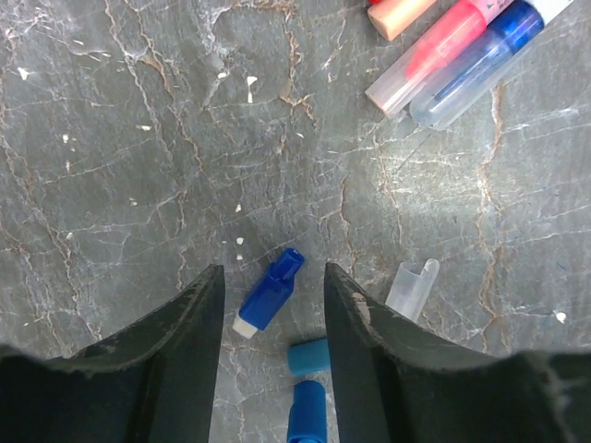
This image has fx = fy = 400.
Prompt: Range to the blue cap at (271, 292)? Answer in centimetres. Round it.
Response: 15

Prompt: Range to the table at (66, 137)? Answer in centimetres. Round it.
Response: 15

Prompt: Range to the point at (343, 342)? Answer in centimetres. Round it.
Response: 10

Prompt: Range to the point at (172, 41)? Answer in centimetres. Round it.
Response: 13

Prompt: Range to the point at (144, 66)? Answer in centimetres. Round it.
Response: 14

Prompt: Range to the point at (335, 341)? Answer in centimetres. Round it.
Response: 12

